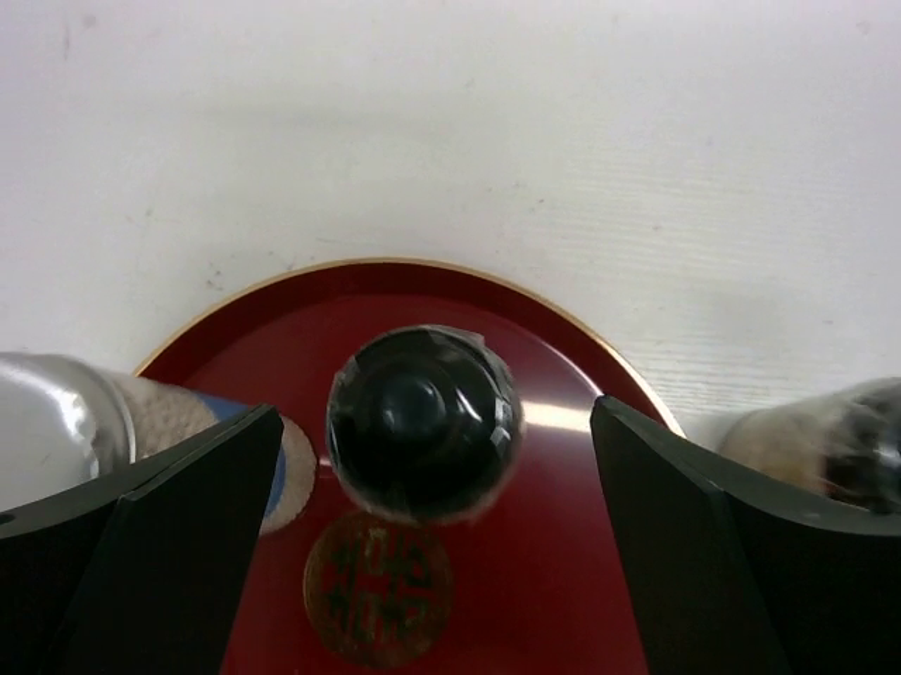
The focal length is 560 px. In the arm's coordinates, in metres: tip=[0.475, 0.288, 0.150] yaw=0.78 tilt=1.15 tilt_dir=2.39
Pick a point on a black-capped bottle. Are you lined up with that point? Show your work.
Black-capped bottle: at (423, 418)
Spot straight below the gripper: (434, 414)
Error right in the image ≈ -0.002 m
Error up in the image ≈ -0.002 m
Image right, in the arm's axes = (cos(yaw), sin(yaw)) = (cos(0.78), sin(0.78)) = (0.711, 0.703)
Image up, in the arm's axes = (-sin(yaw), cos(yaw)) = (-0.703, 0.711)
Move = error right × image right + error up × image up = -0.002 × (0.711, 0.703) + (-0.002) × (-0.703, 0.711) = (0.000, -0.003) m
Target = tip + move = (0.475, 0.288) + (0.000, -0.003) = (0.475, 0.285) m
Length of the move = √(0.000² + (-0.003)²) = 0.003 m
Lined up (within 0.02 m)? 0.003 < 0.02, so yes
